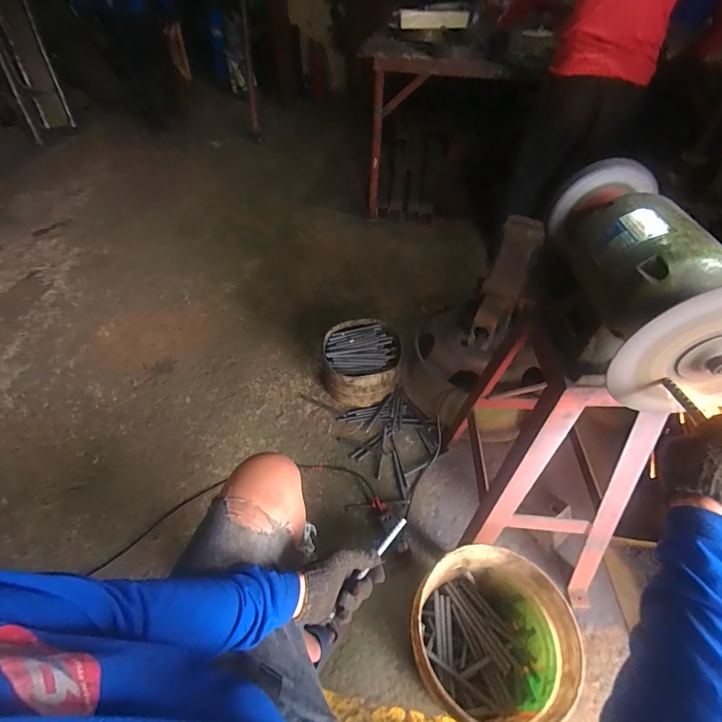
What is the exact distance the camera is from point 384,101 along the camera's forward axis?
199.0cm

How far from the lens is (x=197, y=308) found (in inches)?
70.14

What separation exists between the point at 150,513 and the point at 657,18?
2420 millimetres

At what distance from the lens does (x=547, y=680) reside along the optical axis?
765 mm

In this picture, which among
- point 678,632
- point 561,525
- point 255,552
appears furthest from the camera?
point 561,525

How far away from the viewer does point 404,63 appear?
1.786 m

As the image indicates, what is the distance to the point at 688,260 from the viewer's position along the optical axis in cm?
46.4

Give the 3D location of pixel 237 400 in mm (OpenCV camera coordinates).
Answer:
(-463, 149, 1449)

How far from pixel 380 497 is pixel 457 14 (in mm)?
2448

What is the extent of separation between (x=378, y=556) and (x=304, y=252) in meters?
1.726

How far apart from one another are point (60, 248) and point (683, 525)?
2.721m

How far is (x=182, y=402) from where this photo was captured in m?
1.452

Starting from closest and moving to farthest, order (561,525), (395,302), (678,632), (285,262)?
(678,632)
(561,525)
(395,302)
(285,262)

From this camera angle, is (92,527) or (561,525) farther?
(92,527)

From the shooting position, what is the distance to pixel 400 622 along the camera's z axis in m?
0.981

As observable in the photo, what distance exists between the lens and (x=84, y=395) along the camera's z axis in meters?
1.453

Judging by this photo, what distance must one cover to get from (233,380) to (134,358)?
45.7 cm

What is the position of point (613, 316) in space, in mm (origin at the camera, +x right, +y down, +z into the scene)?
(372, -65, 568)

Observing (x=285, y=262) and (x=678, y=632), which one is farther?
(x=285, y=262)

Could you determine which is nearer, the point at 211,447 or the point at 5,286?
the point at 211,447

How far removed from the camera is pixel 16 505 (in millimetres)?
1188

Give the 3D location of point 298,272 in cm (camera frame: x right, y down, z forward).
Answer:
(-31.5, -44.9, 195.3)

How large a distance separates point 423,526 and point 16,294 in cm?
214.8
